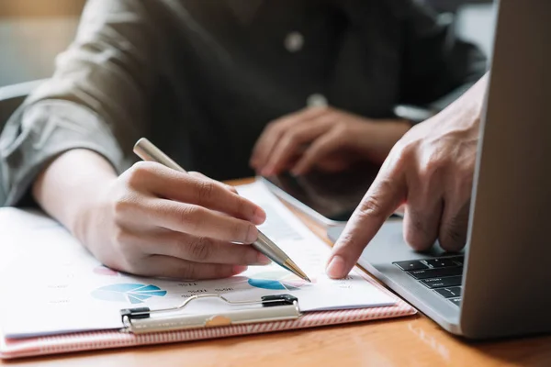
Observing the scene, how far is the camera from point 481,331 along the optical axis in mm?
430

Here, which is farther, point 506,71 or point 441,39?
point 441,39

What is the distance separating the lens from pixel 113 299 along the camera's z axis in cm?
48

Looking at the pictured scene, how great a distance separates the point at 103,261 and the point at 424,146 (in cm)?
30

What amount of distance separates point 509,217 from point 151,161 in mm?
308

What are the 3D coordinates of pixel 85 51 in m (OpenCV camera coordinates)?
(-0.27, -0.19, 0.92)

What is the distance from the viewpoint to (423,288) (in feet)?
1.66

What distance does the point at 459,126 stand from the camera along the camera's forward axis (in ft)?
1.82

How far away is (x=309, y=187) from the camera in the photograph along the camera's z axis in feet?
2.87

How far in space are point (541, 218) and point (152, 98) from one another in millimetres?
793

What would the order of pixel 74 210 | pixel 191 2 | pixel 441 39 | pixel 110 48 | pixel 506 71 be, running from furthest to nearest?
pixel 441 39 → pixel 191 2 → pixel 110 48 → pixel 74 210 → pixel 506 71

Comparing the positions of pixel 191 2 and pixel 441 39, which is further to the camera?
pixel 441 39

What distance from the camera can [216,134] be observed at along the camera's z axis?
3.90 ft

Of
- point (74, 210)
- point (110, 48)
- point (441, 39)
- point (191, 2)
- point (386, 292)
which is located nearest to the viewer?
point (386, 292)

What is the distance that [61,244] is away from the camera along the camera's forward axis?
0.62 m

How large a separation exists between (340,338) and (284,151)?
21.8 inches

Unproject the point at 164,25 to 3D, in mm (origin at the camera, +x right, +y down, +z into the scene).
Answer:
(-194, -277, 1107)

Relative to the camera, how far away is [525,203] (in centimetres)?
40

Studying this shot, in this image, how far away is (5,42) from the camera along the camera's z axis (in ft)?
4.31

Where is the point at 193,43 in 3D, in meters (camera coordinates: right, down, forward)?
(-0.15, -0.25, 1.14)

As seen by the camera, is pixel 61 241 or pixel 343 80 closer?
pixel 61 241

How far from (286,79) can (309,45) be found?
9 cm

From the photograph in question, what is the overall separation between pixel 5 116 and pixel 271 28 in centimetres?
52
